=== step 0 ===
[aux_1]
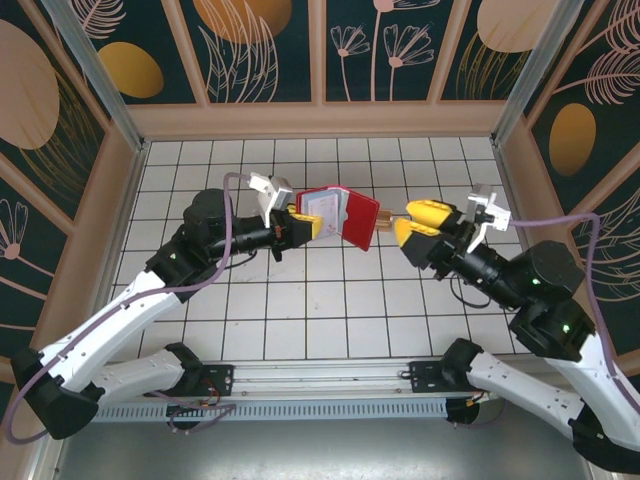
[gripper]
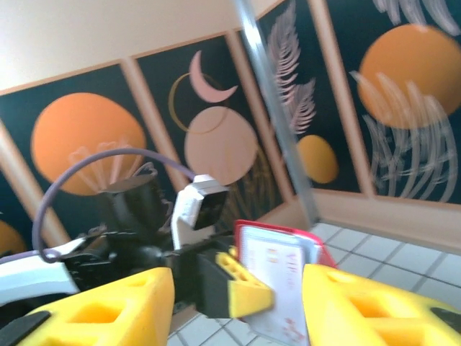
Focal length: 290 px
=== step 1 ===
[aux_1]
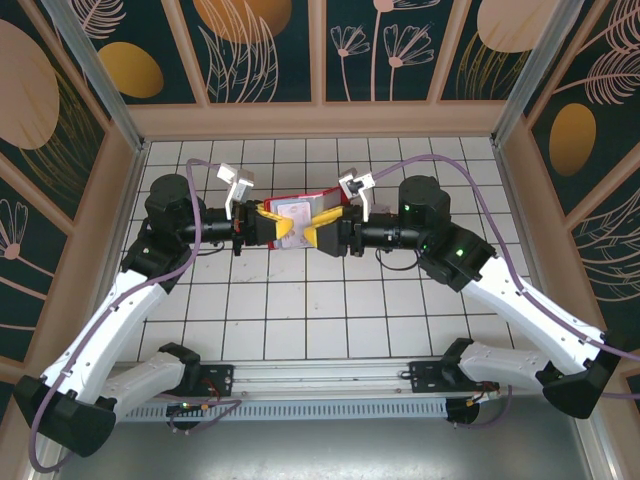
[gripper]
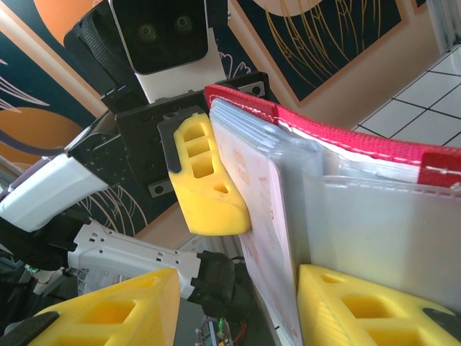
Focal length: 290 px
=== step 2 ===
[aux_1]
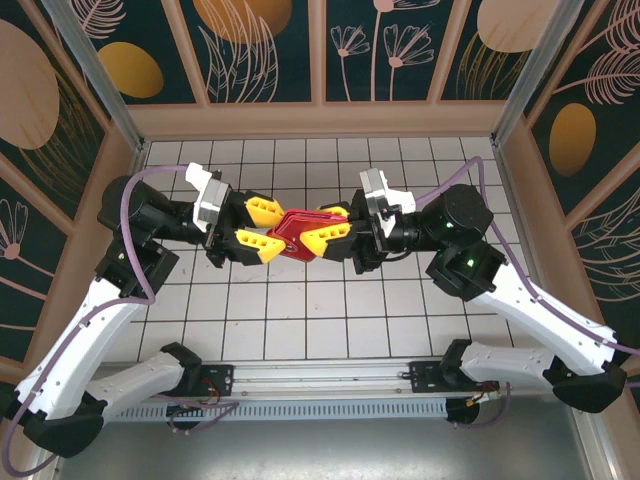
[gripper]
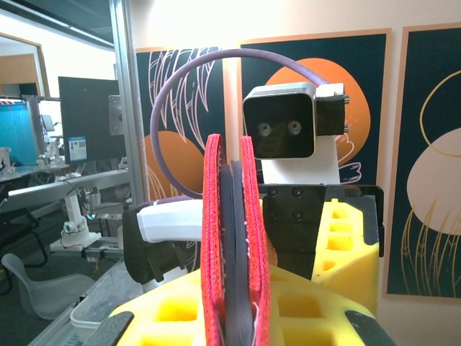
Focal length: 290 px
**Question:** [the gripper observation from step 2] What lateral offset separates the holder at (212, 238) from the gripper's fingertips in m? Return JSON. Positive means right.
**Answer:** {"right_m": -0.006}

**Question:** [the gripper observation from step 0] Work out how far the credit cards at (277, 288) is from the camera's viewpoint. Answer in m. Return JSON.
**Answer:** {"answer_m": 0.237}

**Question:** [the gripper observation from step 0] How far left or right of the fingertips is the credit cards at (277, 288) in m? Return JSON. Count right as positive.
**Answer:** {"right_m": 0.037}

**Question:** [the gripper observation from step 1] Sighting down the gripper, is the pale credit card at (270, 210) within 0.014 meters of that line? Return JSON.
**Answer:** {"answer": false}

